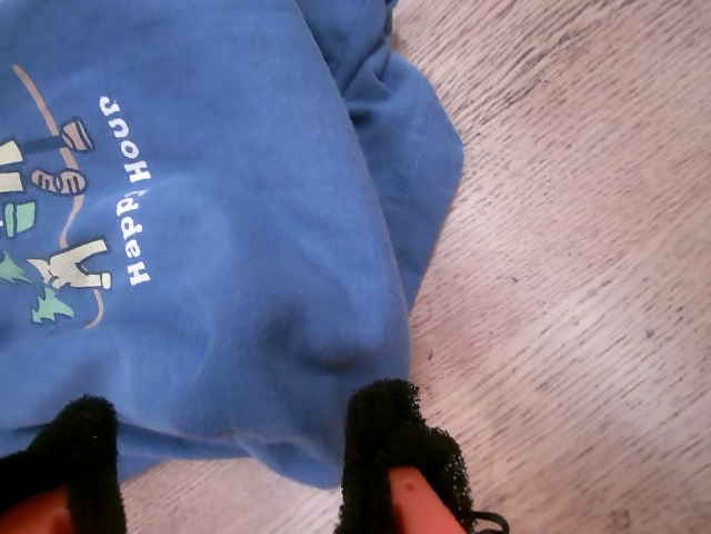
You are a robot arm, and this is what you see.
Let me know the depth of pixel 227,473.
17.1 cm.
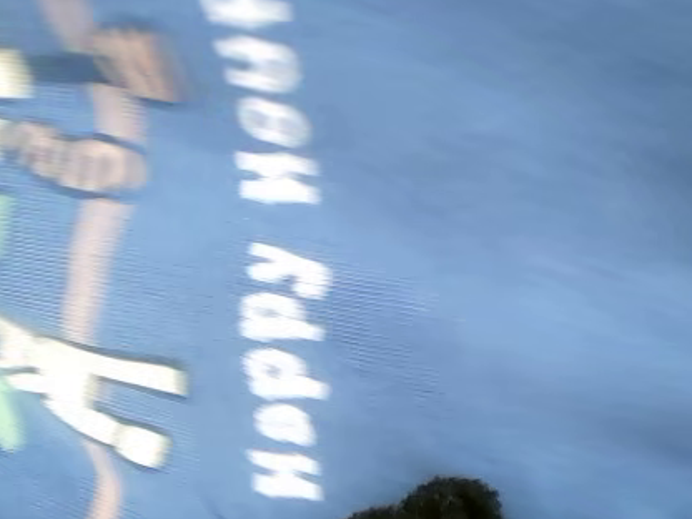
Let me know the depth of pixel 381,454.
11.6 cm.
